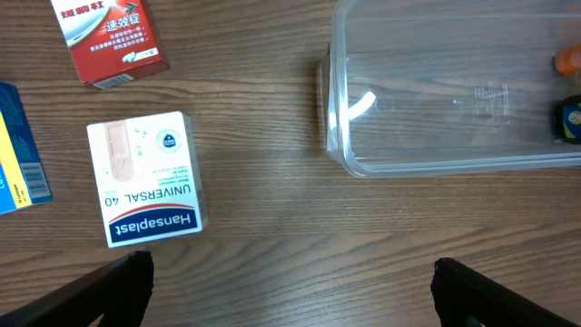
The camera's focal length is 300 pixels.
left or right for the blue box seen at (14, 149)
A: left
B: right
A
What's the distance to the container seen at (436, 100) from the camera position?
A: 61.7 cm
B: 31.6 cm
B
What distance along the pointing axis separates the jaws from the blue box seen at (14, 149)?
A: 15.7 cm
B: 3.4 cm
C: 9.4 cm
D: 5.6 cm
A
How much approach distance remains between the fingertips and the white Hansaplast box seen at (145, 191)?
A: 6.8 cm
B: 14.6 cm
B
Tell me how the hand must move, in its own frame, to be at the red box seen at (109, 41).
A: left: 15.8 cm / down: 5.7 cm / forward: 20.4 cm
B: right: 15.8 cm / up: 5.7 cm / forward: 20.4 cm
C: left: 15.8 cm / up: 5.7 cm / forward: 20.4 cm
D: right: 15.8 cm / down: 5.7 cm / forward: 20.4 cm
C
How far do I shift left or right to line up with the white Hansaplast box seen at (145, 191)?
A: right: 12.5 cm
B: left: 12.5 cm
B
